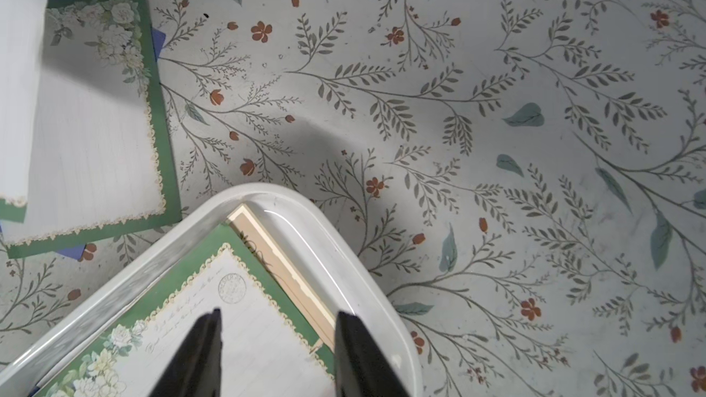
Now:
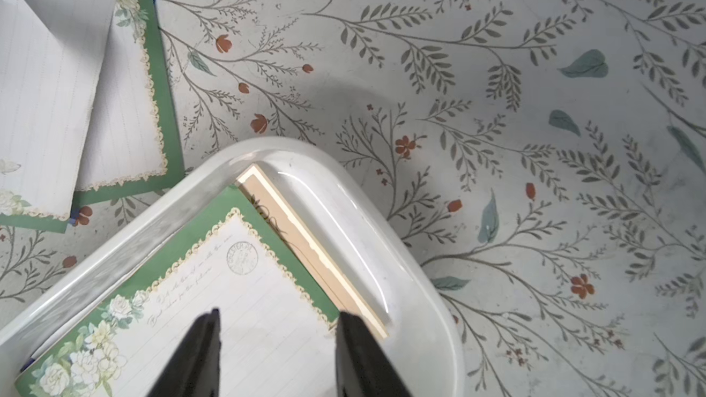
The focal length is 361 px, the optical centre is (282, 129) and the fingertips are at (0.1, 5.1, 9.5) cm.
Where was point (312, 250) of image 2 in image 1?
[294, 280]
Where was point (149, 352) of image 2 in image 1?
[147, 377]
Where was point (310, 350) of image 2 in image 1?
[293, 372]
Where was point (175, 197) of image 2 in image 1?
[174, 236]
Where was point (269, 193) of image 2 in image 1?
[256, 229]
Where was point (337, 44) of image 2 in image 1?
[315, 97]
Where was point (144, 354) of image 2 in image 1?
[142, 380]
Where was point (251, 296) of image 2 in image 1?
[240, 323]
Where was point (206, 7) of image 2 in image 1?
[202, 65]
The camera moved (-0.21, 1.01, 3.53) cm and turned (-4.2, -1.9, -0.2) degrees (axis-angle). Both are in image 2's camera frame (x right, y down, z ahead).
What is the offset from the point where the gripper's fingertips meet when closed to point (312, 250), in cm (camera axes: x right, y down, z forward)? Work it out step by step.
Same point in image 1: (294, 280)
Lens distortion: small
Corrected for the turn = (294, 280) rotated by (4.2, 1.9, 0.2) degrees = (305, 250)
Shift in x = 305 − 312 = -7 px, too small to triangulate
Depth by eye ≈ 22.5 cm
Right of the camera ≈ 1.9 cm
Down from the camera ≈ 7.0 cm
Offset = (right, down, depth) − fingertips = (1.9, 7.0, 22.5) − (0.1, 5.1, 9.5) = (1.8, 1.9, 13.0) cm
Between the fingers? no
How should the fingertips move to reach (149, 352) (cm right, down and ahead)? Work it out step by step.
Same point in image 1: (147, 377)
Lens distortion: small
Corrected for the turn = (147, 377) rotated by (4.2, 1.9, 0.2) degrees = (165, 337)
Shift in x = 165 − 149 = 16 px
Pixels from centre = 165 − 282 = -117 px
Depth = (focal length × move right − pixels from centre × move ahead) ÷ shift = (361 × (-0.21) − (-117) × 3.53) ÷ 16 = (-75.81 − (-413.01)) ÷ 16 = 337.2 ÷ 16 = 21.1 cm
Right of the camera ≈ -7.8 cm
Down from the camera ≈ 12.2 cm
Offset = (right, down, depth) − fingertips = (-7.8, 12.2, 21.1) − (0.1, 5.1, 9.5) = (-7.9, 7.1, 11.6) cm
Between the fingers? no
